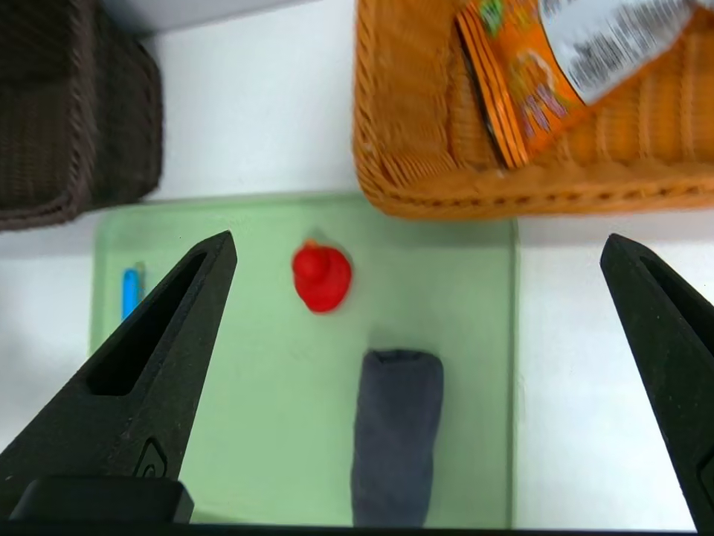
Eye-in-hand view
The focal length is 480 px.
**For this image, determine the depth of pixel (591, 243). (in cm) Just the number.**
30.7

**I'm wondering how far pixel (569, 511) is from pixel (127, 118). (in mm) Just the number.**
439

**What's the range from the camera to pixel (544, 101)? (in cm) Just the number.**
27.4

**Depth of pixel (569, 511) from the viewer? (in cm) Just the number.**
29.8

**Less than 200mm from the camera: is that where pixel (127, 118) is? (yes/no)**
no

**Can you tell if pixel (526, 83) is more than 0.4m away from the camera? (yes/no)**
no

